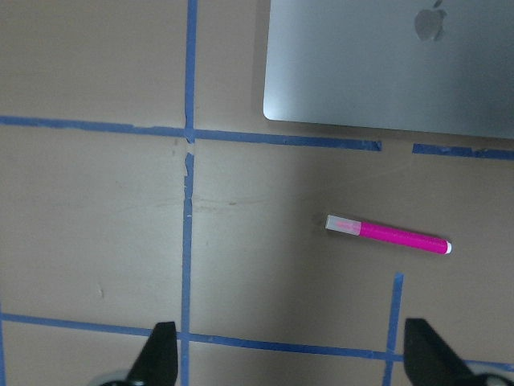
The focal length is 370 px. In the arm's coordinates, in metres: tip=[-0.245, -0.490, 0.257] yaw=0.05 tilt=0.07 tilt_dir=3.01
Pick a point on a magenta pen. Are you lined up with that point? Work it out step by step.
Magenta pen: pixel (357, 228)
Where the gripper would land: (288, 222)
Error right in the picture ≈ 0.074 m
Error up in the picture ≈ -0.006 m
Picture right, in the arm's axes = (cos(yaw), sin(yaw)) = (cos(0.05), sin(0.05)) = (0.999, 0.050)
Picture up, in the arm's axes = (-sin(yaw), cos(yaw)) = (-0.050, 0.999)
Move = error right · picture right + error up · picture up = 0.074 · (0.999, 0.050) + (-0.006) · (-0.050, 0.999) = (0.074, -0.002) m
New position = tip + move = (-0.245, -0.490) + (0.074, -0.002) = (-0.171, -0.492) m
Length of the move = √(0.074² + (-0.002)²) = 0.074 m
Lined up (within 0.02 m)? 0.074 ≥ 0.02, so no
